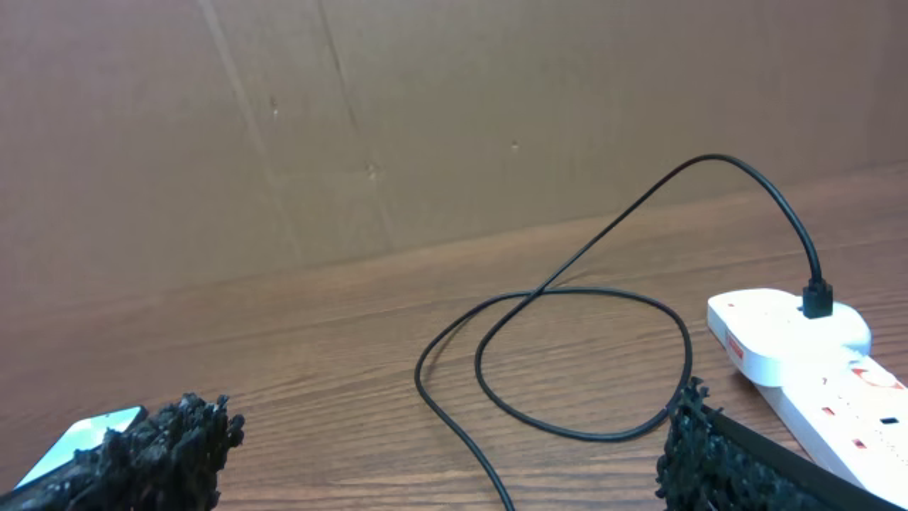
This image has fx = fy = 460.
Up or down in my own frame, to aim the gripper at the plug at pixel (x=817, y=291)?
down
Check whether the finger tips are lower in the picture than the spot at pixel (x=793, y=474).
no
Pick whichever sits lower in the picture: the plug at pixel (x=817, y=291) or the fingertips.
the fingertips
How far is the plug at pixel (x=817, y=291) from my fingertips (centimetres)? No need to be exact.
28 centimetres
